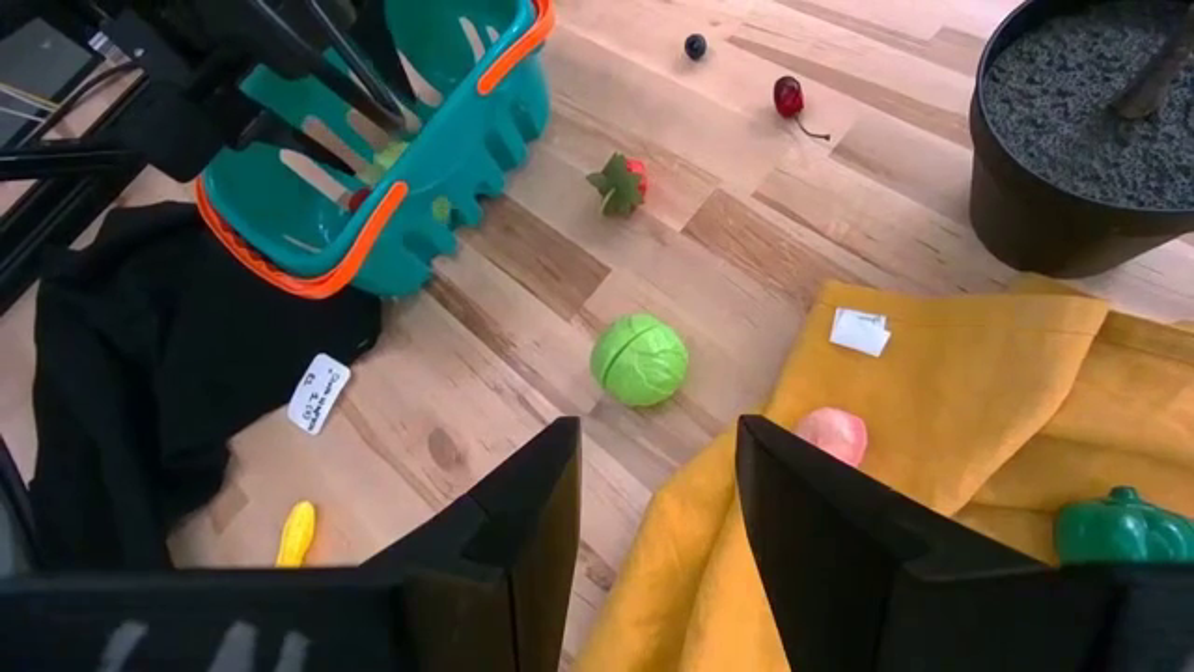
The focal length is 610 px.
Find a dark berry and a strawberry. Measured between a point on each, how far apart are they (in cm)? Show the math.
Dark berry: pixel (694, 45), depth ~ 41.9 cm
Strawberry: pixel (620, 182), depth ~ 37.1 cm
Difference in the image plane ~ 11.9 cm
Depth difference = 41.9 - 37.1 = 4.8 cm
Straight-line distance = sqrt(difference in the image plane**2 + depth difference**2) = sqrt(11.9**2 + 4.8**2) = 12.8 cm
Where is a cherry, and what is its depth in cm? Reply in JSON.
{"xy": [788, 94], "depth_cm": 37.4}
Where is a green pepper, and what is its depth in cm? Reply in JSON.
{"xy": [1129, 527], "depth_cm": 23.5}
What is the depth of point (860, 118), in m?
0.373
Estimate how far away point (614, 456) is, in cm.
34.4
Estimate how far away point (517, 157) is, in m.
0.414
